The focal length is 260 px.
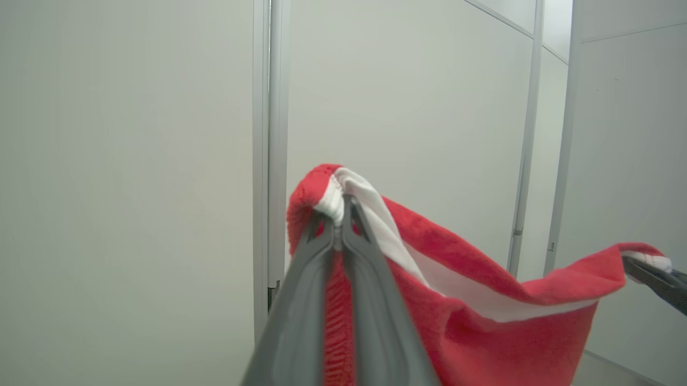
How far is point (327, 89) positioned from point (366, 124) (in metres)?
0.122

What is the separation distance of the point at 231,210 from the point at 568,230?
3.672 feet

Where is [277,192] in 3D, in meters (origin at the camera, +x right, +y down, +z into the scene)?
(-0.134, 0.017, 0.536)

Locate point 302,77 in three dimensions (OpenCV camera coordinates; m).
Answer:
(-0.081, -0.217, 0.530)

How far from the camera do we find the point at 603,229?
82.3 centimetres

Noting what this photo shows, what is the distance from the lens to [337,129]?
581 millimetres

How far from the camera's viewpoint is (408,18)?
2.086 ft

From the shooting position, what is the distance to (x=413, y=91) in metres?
0.676

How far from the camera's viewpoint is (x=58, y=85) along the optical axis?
13.64 inches

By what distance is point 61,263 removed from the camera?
363 mm

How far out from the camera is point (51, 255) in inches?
14.04

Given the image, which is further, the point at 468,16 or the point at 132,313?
the point at 468,16

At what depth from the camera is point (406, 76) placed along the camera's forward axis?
0.656 meters

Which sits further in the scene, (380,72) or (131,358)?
(380,72)

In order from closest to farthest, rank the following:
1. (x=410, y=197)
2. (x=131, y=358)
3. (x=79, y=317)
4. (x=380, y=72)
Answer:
(x=79, y=317), (x=131, y=358), (x=380, y=72), (x=410, y=197)

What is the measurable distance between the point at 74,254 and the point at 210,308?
0.229 m

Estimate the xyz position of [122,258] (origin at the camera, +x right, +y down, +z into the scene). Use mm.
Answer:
(-351, 118, 404)

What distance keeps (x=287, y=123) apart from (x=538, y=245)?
114.4 centimetres

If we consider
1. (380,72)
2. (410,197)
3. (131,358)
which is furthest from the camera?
(410,197)

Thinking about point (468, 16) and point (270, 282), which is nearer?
point (270, 282)

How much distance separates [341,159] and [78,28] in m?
0.479

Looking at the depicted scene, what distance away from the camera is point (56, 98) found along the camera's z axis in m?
0.347

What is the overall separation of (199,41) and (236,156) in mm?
203
